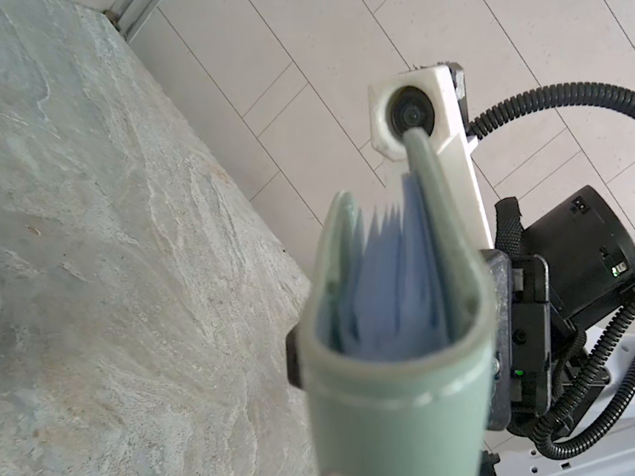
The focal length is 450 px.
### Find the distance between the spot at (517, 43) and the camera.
61.9cm

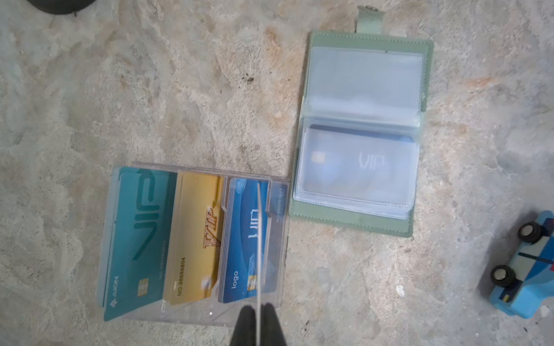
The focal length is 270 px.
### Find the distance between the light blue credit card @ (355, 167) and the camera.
23.1cm

